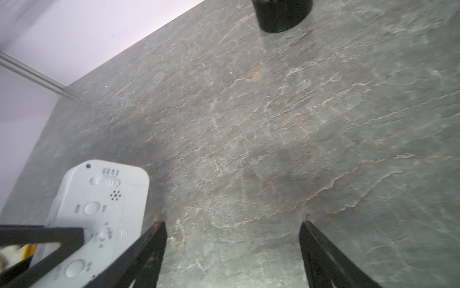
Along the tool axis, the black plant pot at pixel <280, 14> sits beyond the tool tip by 23 centimeters.
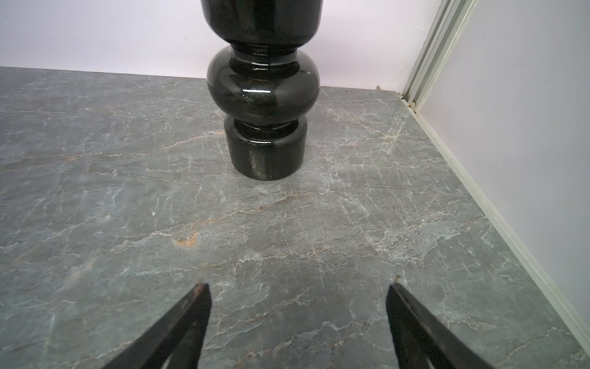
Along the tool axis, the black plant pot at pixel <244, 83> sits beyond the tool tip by 11 centimeters.
